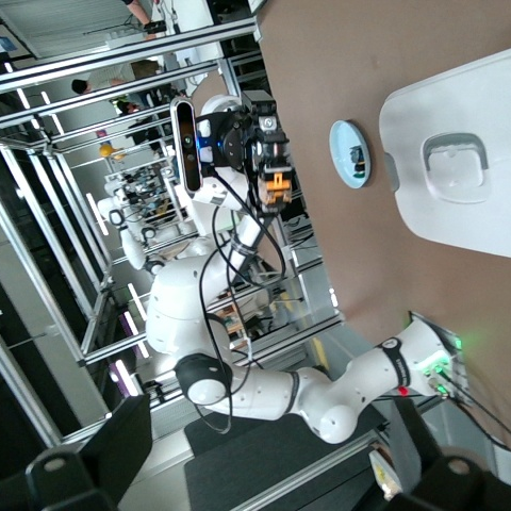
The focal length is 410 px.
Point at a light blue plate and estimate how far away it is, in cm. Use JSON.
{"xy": [349, 153], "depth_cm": 110.0}
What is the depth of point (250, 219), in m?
0.600
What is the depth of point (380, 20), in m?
0.806
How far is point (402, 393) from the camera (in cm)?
107.9
